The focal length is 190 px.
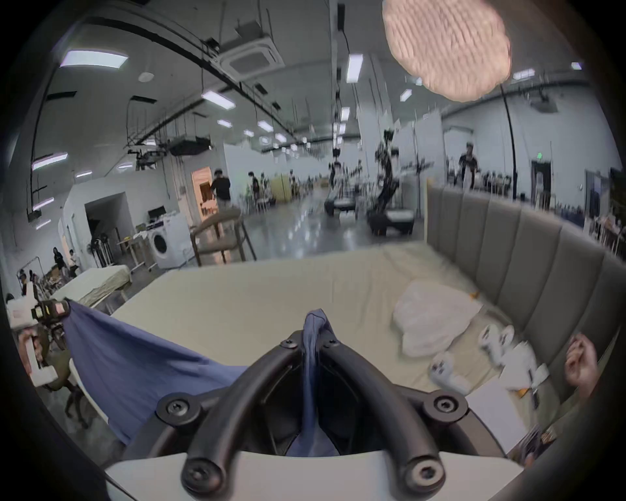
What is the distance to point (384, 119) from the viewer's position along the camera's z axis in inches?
122.49

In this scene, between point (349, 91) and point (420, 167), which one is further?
point (349, 91)

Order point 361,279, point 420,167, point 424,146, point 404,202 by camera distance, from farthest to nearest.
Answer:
point 404,202
point 424,146
point 420,167
point 361,279

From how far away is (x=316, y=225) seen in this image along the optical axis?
3.77 meters

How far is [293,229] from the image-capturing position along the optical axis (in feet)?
12.56

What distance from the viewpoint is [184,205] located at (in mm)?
6846

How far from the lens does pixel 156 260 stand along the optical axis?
2684mm

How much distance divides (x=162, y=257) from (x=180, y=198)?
5681 millimetres

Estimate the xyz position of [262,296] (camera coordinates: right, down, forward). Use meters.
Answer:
(-0.223, 0.202, 0.782)

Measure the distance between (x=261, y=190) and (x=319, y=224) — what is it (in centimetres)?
461.7

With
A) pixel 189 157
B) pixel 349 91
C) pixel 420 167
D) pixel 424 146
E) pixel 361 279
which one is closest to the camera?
pixel 361 279

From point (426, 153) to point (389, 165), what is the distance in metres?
0.88

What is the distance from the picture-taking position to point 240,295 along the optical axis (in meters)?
0.81

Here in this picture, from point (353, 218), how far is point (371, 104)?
14.486 feet

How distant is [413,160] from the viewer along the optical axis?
291.4 cm

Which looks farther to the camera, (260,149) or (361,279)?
(260,149)

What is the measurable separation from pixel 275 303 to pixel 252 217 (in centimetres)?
581.2

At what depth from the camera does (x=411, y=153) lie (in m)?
2.90

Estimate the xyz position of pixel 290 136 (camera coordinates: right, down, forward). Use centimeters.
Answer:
(-97.4, -500.5, 711.8)

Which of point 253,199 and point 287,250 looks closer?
point 287,250

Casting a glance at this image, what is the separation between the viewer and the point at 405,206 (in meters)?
3.81

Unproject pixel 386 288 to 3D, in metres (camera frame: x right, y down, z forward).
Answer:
(0.296, 0.151, 0.704)

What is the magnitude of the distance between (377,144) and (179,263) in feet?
20.22
